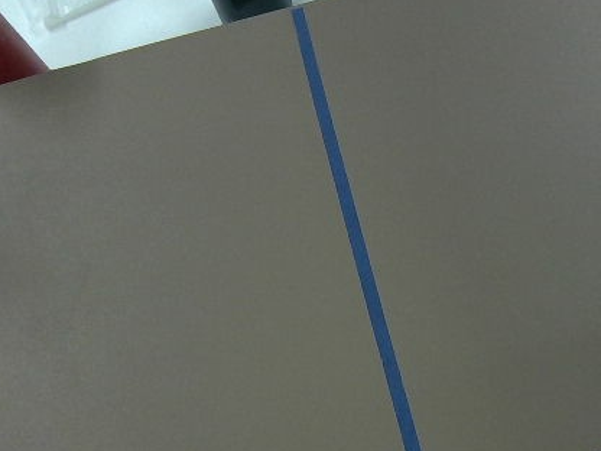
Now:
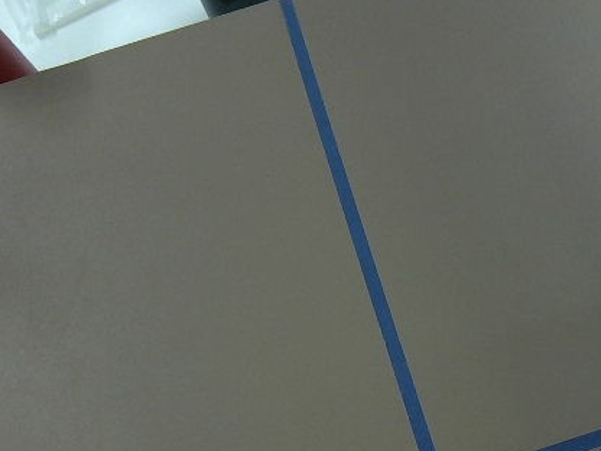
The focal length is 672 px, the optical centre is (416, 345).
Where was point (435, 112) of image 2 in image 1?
[442, 131]
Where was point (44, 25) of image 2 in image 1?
[54, 17]
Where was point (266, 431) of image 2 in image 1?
[261, 444]
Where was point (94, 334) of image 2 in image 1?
[95, 340]
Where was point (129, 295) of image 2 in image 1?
[131, 302]
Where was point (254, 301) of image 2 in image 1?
[255, 314]
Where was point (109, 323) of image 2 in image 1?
[110, 329]
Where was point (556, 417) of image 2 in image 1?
[547, 443]
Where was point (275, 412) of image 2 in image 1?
[271, 426]
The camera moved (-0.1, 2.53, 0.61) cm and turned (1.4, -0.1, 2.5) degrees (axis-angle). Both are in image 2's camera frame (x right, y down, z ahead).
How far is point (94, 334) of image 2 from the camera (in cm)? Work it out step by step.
In image 1: (95, 340)
Lens distortion: small
Corrected for the turn = (95, 340) rotated by (-1.4, 0.1, -2.5) degrees = (97, 370)
Parallax in y = 370 - 334 = 36 px
Pixels from centre = 370 - 345 = 25 px
Depth = (focal length × move down - pixels from centre × move ahead) / parallax = (672 × 2.53 - 25 × 0.61) / 36 = (1700.16 - 15.25) / 36 = 1684.91 / 36 = 46.8 cm
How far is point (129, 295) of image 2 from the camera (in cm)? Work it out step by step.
In image 1: (131, 302)
Lens distortion: small
Corrected for the turn = (131, 302) rotated by (-1.4, 0.1, -2.5) degrees = (131, 331)
Parallax in y = 331 - 295 = 36 px
Pixels from centre = 331 - 345 = -14 px
Depth = (focal length × move down - pixels from centre × move ahead) / parallax = (672 × 2.53 - (-14) × 0.61) / 36 = (1700.16 - (-8.54)) / 36 = 1708.7 / 36 = 47.5 cm
